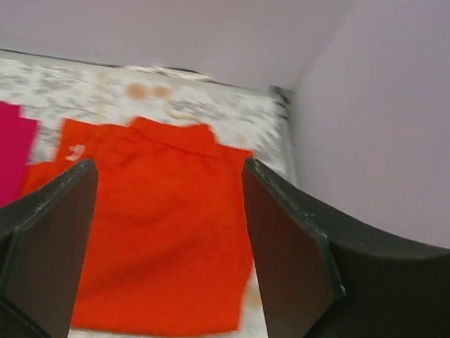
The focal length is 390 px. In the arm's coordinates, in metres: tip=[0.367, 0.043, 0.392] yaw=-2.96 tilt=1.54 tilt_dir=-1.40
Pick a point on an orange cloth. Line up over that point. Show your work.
Orange cloth: at (166, 270)
Going straight down, the gripper lands at: (109, 331)
Offset right in the image ≈ 0.062 m
Offset up in the image ≈ 0.066 m
Image right, in the arm's axes = (cos(yaw), sin(yaw)) = (cos(-2.96), sin(-2.96)) = (-0.984, -0.181)
Image up, in the arm's axes = (-sin(yaw), cos(yaw)) = (0.181, -0.984)
Move = offset right × image right + offset up × image up = 0.062 × (-0.984, -0.181) + 0.066 × (0.181, -0.984) = (-0.049, -0.076) m
Target = tip + move = (0.367, 0.043) + (-0.049, -0.076) = (0.318, -0.033) m
Distance to move = √((-0.049)² + (-0.076)²) = 0.090 m
Lined up already (within 0.02 m)? 0.090 ≥ 0.02, so no
